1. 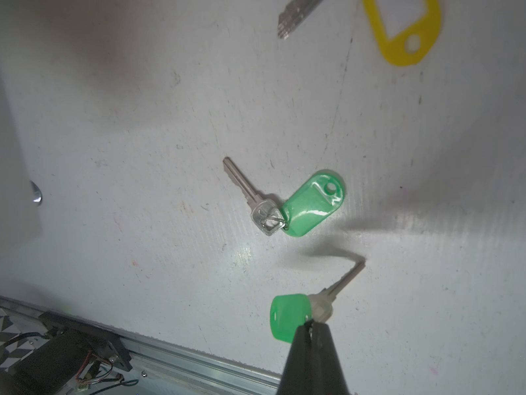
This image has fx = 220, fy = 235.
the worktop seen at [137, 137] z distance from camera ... 16.4 centimetres.
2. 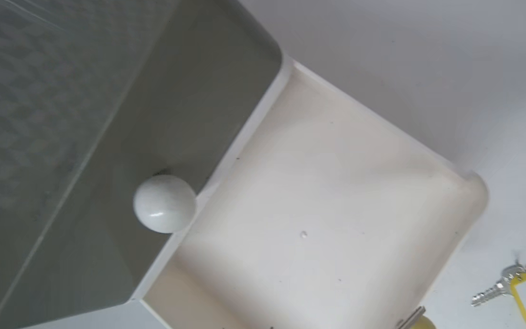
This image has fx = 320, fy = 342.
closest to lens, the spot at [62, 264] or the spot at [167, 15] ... The spot at [167, 15].
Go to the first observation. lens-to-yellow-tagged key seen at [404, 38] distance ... 8.3 centimetres.
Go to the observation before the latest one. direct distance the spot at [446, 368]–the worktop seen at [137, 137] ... 25.6 centimetres.
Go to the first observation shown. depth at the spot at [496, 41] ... 7.1 centimetres.
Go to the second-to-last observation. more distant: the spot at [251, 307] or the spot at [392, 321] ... The spot at [251, 307].
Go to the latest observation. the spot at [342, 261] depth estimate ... 29.0 centimetres.
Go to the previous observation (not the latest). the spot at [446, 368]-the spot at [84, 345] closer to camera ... The spot at [446, 368].
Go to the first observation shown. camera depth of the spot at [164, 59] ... 13.1 centimetres.
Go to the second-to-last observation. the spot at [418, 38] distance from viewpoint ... 8.1 centimetres.
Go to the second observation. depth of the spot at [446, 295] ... 26.0 centimetres.
